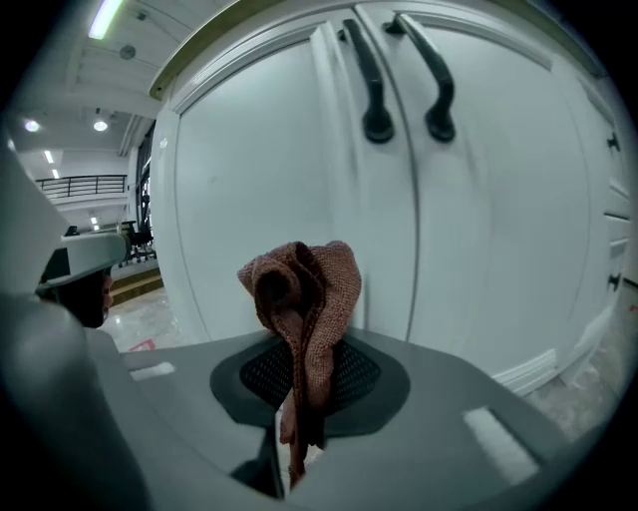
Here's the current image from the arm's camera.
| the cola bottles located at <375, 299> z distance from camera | No cola bottles in this image. |
| the white cabinet door located at <259, 180> distance to camera | 11 centimetres. |
